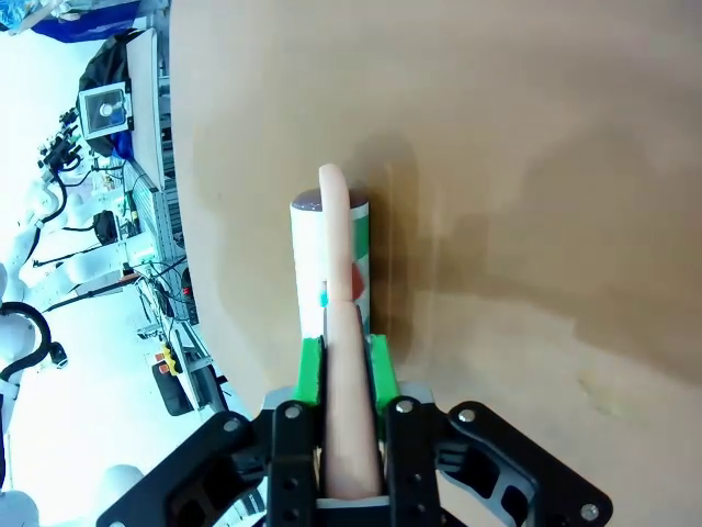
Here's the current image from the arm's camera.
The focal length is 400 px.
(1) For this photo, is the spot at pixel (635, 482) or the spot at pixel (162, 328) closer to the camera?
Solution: The spot at pixel (635, 482).
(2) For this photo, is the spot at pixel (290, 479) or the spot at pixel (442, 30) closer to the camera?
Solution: The spot at pixel (290, 479).
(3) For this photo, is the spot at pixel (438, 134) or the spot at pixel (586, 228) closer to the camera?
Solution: The spot at pixel (586, 228).
